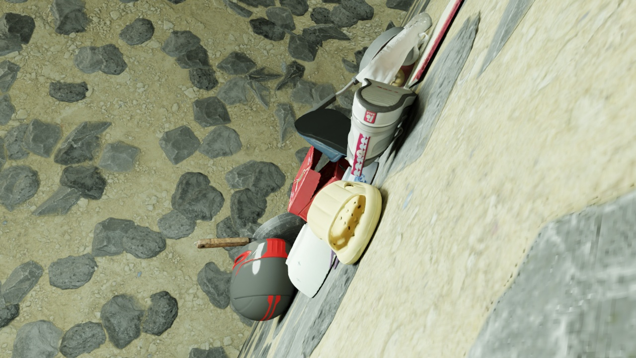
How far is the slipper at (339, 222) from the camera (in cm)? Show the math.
Edges: (375, 187), (339, 261)
Real size across the view ≈ 12.5 cm
Apparent size = √((375 - 339)² + (261 - 187)²) = 82 px
Focal length ≈ 460 px
Distance = focal length · real size / apparent size = 460 · 12.5 / 82 = 70.1 cm
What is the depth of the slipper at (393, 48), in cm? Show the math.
Edges: (423, 12), (375, 80)
Real size across the view ≈ 17.3 cm
Apparent size = √((423 - 375)² + (80 - 12)²) = 83 px
Distance = focal length · real size / apparent size = 460 · 17.3 / 83 = 95.9 cm
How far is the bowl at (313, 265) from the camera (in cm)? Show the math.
Edges: (322, 240), (296, 288)
Real size across the view ≈ 10.3 cm
Apparent size = √((322 - 296)² + (288 - 240)²) = 55 px
Distance = focal length · real size / apparent size = 460 · 10.3 / 55 = 86.1 cm
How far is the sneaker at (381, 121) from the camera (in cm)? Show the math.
Edges: (401, 87), (352, 175)
Real size across the view ≈ 17.3 cm
Apparent size = √((401 - 352)² + (175 - 87)²) = 101 px
Distance = focal length · real size / apparent size = 460 · 17.3 / 101 = 78.8 cm
